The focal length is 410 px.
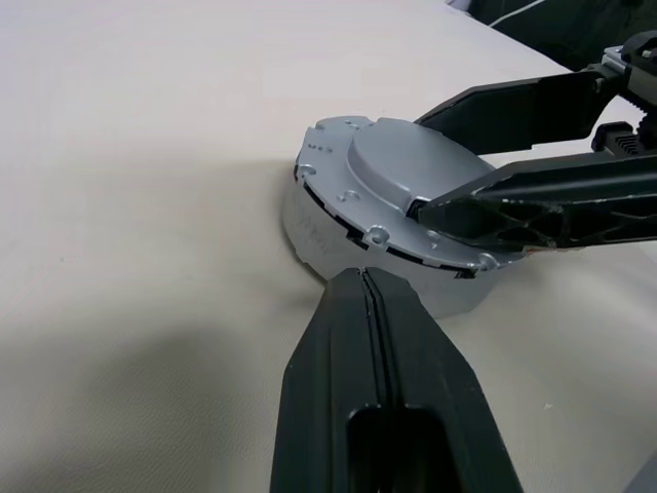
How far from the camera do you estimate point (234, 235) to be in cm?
15.6

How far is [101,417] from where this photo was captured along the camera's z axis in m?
0.099

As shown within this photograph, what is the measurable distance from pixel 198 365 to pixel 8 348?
50 mm

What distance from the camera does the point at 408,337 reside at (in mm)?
65

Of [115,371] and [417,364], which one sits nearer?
[417,364]

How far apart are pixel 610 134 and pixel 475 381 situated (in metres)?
0.118

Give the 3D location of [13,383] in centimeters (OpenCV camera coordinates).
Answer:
(-7.9, 3.4, 10.0)

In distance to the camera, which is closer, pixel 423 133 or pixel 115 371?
pixel 115 371

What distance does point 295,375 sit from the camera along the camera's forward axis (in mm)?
62

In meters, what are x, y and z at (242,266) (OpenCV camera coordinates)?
(-0.031, 0.006, 0.146)

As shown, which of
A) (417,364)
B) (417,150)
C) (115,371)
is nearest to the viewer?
(417,364)

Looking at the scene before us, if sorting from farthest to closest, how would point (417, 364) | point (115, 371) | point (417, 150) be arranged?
point (417, 150)
point (115, 371)
point (417, 364)

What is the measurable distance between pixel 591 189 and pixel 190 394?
0.116m

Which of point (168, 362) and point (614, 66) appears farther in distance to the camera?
point (614, 66)

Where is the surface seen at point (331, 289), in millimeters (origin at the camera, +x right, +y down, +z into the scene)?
(1, 8, 81)

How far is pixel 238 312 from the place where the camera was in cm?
13.0

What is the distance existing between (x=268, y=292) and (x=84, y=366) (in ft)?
0.191

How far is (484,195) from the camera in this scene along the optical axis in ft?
0.357

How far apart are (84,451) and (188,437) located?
0.076 ft

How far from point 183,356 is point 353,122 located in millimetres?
111

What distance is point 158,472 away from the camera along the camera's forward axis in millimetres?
93

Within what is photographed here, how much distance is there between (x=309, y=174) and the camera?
13.7 centimetres

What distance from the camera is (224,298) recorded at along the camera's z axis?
0.133 m
